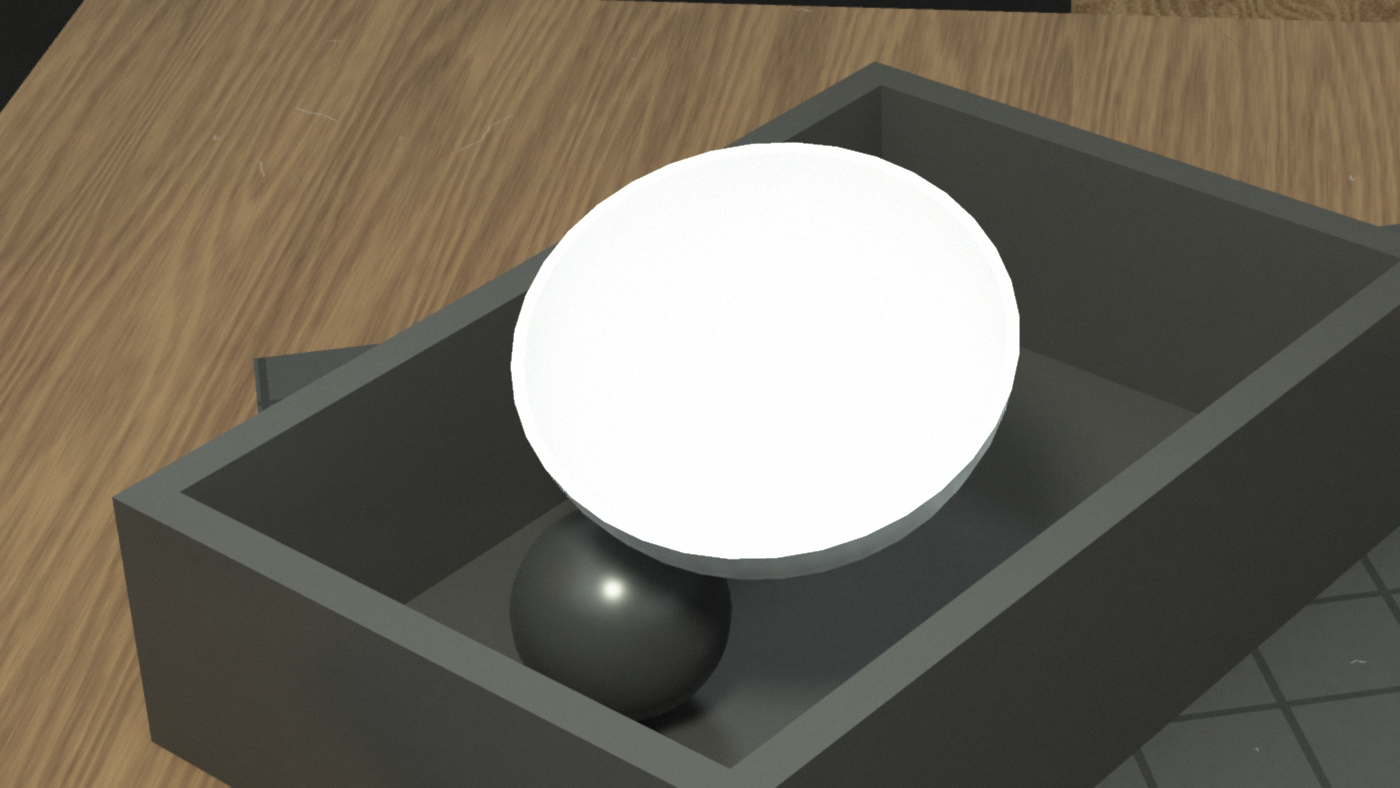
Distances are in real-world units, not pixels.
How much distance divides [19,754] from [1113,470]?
1.020ft

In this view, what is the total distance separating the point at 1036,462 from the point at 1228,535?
0.12 metres

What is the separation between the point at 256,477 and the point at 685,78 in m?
0.38

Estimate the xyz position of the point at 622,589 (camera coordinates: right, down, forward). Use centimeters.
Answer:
(-1.9, 4.8, 79.3)

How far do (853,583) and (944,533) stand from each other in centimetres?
3.4

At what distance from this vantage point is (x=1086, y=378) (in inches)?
37.76

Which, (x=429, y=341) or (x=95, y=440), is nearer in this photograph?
(x=429, y=341)

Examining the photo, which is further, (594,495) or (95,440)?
(95,440)

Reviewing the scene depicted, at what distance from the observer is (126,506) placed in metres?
0.79

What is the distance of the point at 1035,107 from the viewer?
3.669ft

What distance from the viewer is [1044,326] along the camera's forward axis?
0.97m

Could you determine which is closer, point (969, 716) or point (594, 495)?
point (969, 716)

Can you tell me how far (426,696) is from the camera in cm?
73.8

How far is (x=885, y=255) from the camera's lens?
82.8 cm

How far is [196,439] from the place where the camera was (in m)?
0.96

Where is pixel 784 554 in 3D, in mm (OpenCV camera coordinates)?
(20, 37, 753)

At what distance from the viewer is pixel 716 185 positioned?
0.83 meters
